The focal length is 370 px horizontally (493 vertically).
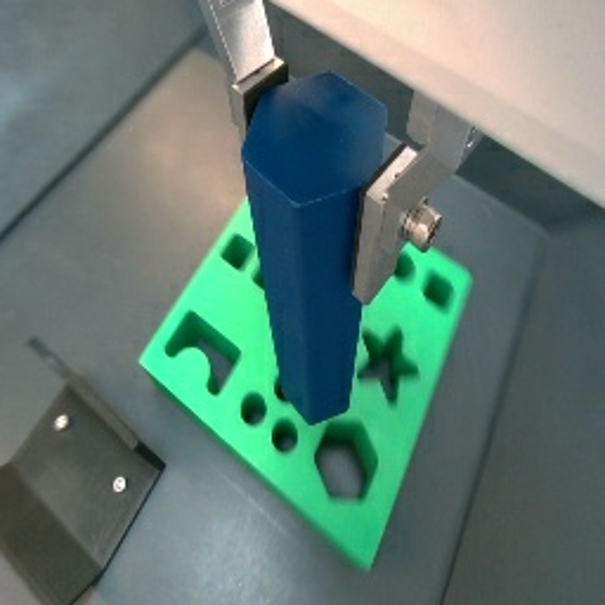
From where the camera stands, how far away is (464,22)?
64 millimetres

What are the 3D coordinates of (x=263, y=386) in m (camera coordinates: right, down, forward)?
(-0.027, 0.054, 0.315)

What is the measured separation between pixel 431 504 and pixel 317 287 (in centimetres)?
26.9

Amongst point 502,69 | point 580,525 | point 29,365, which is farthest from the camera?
point 29,365

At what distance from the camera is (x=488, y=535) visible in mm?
306

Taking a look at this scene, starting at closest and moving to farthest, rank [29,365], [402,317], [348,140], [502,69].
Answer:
1. [502,69]
2. [348,140]
3. [402,317]
4. [29,365]

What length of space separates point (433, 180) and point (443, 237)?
365 mm

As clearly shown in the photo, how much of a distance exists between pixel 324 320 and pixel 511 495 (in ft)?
0.851

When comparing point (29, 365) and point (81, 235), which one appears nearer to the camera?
point (29, 365)

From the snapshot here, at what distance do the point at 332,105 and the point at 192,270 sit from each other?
0.316 metres

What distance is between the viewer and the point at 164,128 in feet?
1.598

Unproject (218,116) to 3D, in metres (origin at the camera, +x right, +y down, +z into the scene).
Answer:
(-0.105, -0.189, 0.499)

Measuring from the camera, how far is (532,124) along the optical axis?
65 millimetres

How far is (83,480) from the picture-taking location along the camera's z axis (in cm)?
32.4

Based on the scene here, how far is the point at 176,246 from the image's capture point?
1.381 ft

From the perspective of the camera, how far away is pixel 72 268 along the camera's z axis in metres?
0.407

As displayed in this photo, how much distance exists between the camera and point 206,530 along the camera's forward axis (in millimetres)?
318

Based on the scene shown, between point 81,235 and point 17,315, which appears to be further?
point 81,235

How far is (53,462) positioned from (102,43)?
381mm

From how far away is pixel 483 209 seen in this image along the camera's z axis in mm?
456

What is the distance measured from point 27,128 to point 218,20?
42.5 cm

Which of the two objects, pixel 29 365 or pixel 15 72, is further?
pixel 15 72

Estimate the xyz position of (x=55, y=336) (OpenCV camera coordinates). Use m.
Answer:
(-0.248, 0.027, 0.377)
